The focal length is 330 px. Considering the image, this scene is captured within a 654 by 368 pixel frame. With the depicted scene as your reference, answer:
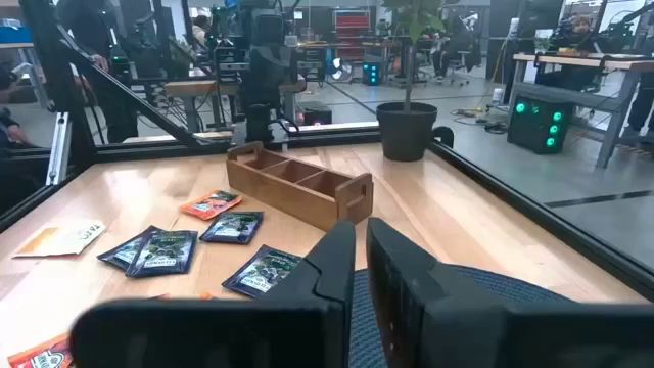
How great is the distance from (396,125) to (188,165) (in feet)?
1.368

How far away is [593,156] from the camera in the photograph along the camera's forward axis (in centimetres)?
288.1

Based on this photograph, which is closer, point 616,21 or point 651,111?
point 616,21

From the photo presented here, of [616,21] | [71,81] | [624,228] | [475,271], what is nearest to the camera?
[475,271]

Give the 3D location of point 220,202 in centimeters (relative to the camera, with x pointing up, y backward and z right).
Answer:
(-2.7, -50.3, -15.7)

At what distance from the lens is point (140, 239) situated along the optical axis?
1.357ft

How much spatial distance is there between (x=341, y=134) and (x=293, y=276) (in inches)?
28.66

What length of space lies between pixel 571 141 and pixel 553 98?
555 millimetres

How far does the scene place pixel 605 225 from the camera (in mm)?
1869

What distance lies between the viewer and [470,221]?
446mm

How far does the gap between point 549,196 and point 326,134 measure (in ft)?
6.804

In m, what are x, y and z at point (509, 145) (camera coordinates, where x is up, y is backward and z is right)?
(0.385, -3.212, 1.800)

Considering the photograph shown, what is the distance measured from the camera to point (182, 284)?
343 mm

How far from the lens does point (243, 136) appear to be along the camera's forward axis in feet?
2.442

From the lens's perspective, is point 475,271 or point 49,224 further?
point 49,224

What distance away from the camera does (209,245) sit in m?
0.406

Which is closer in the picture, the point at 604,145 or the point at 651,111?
the point at 604,145

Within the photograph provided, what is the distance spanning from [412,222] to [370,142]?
36.3 centimetres

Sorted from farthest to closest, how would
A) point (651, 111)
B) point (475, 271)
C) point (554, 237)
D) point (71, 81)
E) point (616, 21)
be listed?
point (651, 111)
point (616, 21)
point (71, 81)
point (554, 237)
point (475, 271)

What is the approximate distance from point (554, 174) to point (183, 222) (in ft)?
9.467

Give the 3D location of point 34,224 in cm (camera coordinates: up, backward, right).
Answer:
(-5.5, -46.1, -40.5)

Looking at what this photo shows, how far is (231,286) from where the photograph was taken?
1.096ft

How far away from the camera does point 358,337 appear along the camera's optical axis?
27.9 centimetres
